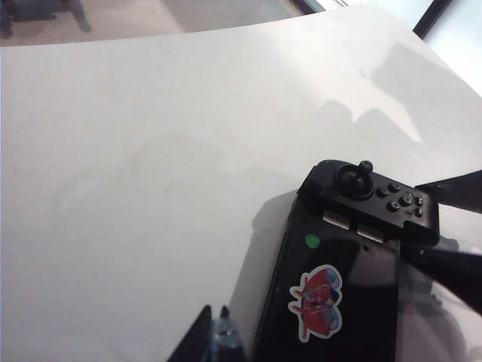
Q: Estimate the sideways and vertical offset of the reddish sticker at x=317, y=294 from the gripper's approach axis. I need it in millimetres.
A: right 52 millimetres, then down 85 millimetres
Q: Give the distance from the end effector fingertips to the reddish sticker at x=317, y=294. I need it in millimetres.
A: 133 millimetres
